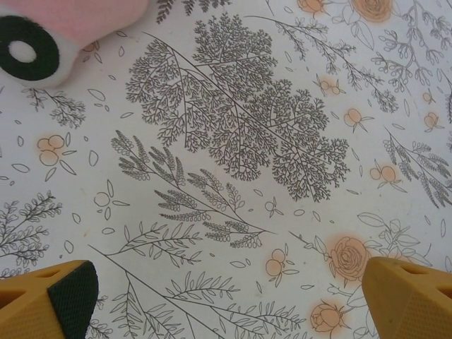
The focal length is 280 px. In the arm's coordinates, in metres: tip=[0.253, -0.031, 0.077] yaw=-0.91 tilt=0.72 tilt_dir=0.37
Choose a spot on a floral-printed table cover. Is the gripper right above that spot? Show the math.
Floral-printed table cover: at (231, 151)
Spot straight below the gripper: (199, 258)
Gap right in the image ~ 0.018 m
Gap up in the image ~ 0.064 m
Image right, in the arm's axes = (cos(yaw), sin(yaw)) = (cos(-0.91), sin(-0.91)) = (0.614, -0.790)
Image up, in the arm's axes = (-sin(yaw), cos(yaw)) = (0.790, 0.614)
Move = gap right * image right + gap up * image up = 0.018 * (0.614, -0.790) + 0.064 * (0.790, 0.614) = (0.062, 0.025) m
Target = tip + move = (0.253, -0.031) + (0.062, 0.025) = (0.315, -0.006) m
Length of the move = sqrt(0.062**2 + 0.025**2) = 0.067 m
Lined up (within 0.02 m)? 0.067 >= 0.02, so no
